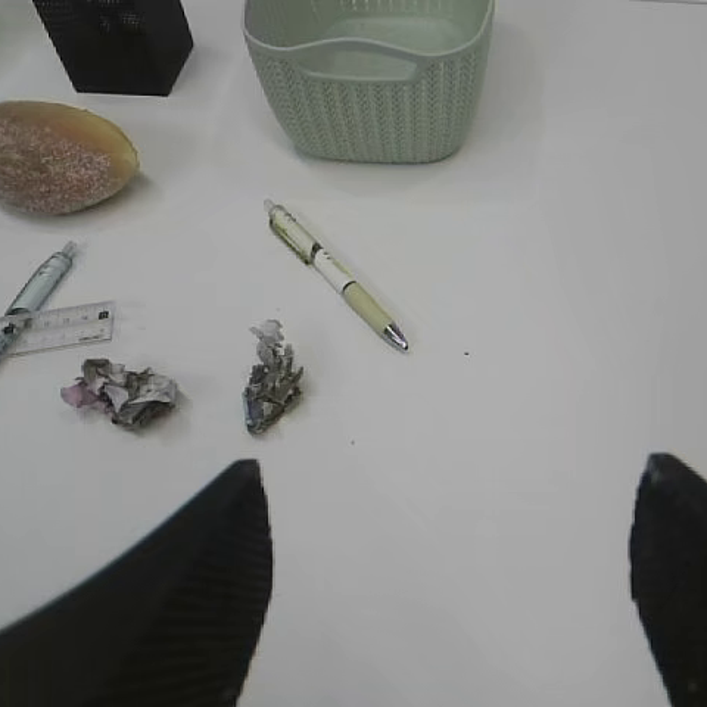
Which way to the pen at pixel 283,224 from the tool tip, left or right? Left.
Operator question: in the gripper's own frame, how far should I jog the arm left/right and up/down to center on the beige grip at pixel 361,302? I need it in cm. Left by 4.4 centimeters, down by 8.3 centimeters.
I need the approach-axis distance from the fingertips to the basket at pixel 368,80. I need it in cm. 34.4 centimeters.
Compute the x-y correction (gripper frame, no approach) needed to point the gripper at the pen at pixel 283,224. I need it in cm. Left by 9.5 centimeters, down by 5.3 centimeters.
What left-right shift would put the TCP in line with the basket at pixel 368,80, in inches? Left by 1.6 inches.
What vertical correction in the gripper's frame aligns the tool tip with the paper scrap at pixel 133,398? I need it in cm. Down by 10.7 centimeters.
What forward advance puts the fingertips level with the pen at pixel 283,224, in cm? 33.1 centimeters.
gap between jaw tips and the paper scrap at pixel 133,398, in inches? 11.2 inches.
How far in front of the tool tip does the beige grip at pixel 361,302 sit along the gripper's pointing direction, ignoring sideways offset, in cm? 27.7 centimeters.
